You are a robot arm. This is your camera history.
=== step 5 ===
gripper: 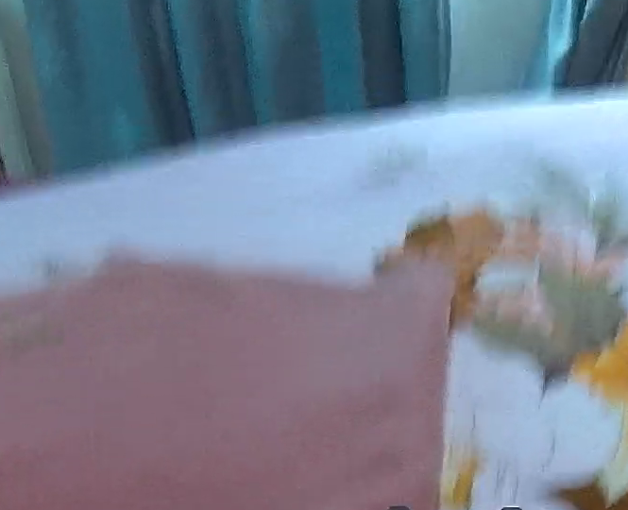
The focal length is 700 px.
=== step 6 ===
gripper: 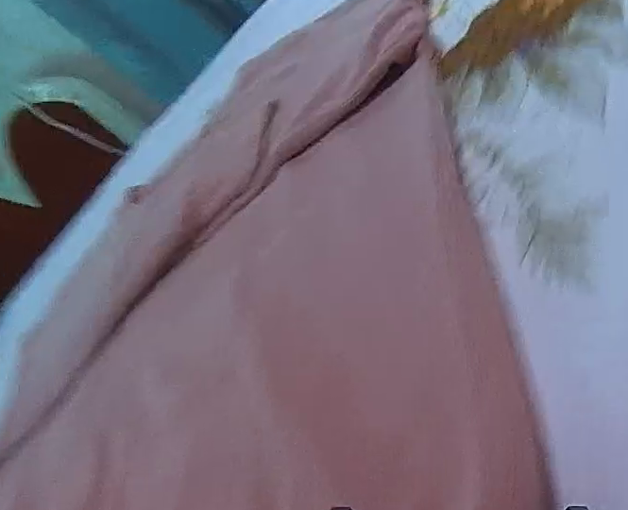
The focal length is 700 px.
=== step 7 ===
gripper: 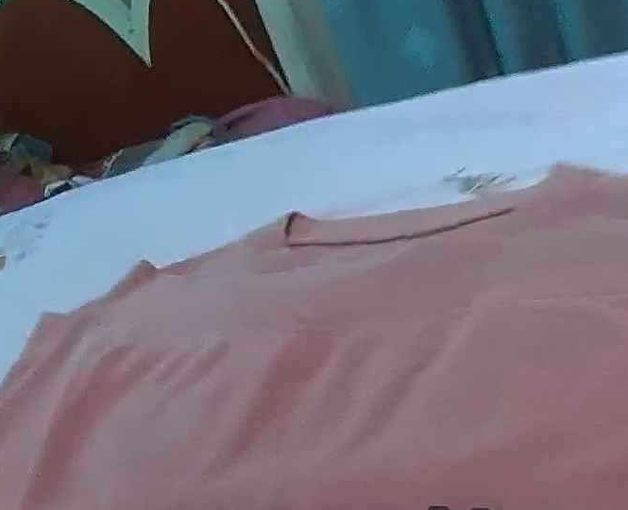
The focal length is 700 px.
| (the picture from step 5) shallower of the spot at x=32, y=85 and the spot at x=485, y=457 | the spot at x=485, y=457 |
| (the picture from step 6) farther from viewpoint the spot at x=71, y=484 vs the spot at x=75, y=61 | the spot at x=75, y=61 |
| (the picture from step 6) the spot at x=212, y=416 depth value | 0.28 metres |
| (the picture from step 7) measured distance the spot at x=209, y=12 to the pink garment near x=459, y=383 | 1.41 metres |
